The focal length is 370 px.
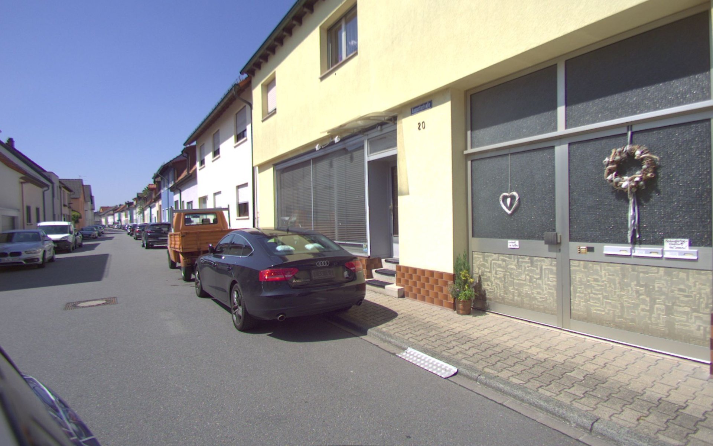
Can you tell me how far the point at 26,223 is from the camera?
82.6 feet

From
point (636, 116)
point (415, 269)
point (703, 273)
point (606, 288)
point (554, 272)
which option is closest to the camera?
point (703, 273)

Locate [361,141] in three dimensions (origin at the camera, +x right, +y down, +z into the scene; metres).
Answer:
(0.21, -1.64, 7.78)

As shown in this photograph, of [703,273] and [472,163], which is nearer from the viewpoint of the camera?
[703,273]

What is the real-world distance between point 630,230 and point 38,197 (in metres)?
38.0

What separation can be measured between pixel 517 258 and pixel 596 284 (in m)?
1.00

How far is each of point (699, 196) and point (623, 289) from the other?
43.7 inches

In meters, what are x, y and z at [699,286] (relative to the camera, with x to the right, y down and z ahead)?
(3.23, 0.58, 3.44)

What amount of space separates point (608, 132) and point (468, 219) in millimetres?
2137

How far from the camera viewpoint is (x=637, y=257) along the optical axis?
386 cm

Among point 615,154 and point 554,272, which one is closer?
point 615,154

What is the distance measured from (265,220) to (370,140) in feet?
20.5

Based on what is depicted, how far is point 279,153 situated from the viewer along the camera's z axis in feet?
36.3

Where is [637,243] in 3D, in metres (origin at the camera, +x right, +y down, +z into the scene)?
(2.97, 0.22, 3.84)

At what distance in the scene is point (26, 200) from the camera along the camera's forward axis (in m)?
25.4

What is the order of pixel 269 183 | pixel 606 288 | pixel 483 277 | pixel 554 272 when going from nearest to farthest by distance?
pixel 606 288, pixel 554 272, pixel 483 277, pixel 269 183

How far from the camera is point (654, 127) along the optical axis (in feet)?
12.1

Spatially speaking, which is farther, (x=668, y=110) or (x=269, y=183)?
(x=269, y=183)

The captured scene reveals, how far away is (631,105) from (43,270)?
56.6 ft

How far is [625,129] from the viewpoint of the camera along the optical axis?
12.9 ft

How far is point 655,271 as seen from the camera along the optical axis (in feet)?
12.2

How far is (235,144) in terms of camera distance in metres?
15.8

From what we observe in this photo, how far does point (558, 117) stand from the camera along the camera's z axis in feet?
14.8
